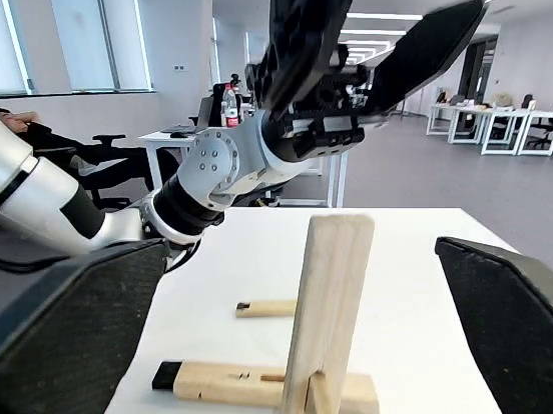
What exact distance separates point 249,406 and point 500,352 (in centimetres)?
30.8

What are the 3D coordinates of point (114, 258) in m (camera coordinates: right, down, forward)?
(-0.038, 0.012, 0.075)

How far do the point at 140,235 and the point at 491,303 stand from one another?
32.2 centimetres

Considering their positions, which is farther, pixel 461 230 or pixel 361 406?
pixel 461 230

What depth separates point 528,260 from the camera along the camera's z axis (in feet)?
0.21

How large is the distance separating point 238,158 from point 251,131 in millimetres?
27

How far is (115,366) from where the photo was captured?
0.234 feet

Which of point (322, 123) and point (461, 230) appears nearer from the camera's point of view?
point (322, 123)

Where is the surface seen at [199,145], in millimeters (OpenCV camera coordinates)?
(-69, -56, 288)

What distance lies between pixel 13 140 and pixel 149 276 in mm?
274

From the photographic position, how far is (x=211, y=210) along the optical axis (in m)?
0.31

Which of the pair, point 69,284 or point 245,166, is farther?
point 245,166

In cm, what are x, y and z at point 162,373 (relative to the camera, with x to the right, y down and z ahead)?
(-12.1, 17.8, 32.2)

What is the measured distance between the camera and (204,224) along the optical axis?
1.069ft

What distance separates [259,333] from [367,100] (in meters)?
0.32

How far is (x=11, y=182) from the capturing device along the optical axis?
0.878 feet

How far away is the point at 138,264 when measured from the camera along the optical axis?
0.08m

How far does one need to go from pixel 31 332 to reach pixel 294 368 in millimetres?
136

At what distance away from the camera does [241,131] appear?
10.20 inches

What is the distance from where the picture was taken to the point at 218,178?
0.28 m

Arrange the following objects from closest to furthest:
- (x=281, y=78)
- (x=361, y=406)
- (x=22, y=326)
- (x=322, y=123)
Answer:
(x=22, y=326), (x=281, y=78), (x=322, y=123), (x=361, y=406)

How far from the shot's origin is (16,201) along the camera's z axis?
10.66 inches

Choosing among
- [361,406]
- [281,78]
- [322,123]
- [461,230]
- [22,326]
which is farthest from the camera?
[461,230]
